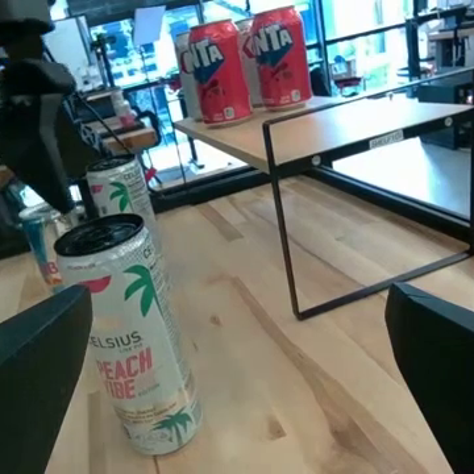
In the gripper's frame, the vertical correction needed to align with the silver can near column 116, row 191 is 5.5cm down.
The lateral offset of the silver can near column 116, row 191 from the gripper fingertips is 9.9cm left.
